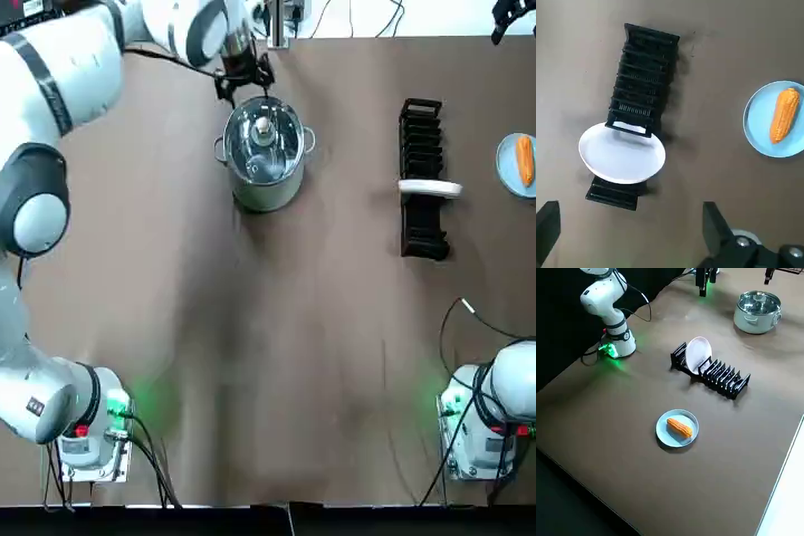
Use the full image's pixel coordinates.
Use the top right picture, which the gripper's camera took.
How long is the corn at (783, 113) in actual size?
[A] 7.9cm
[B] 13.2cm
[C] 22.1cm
B
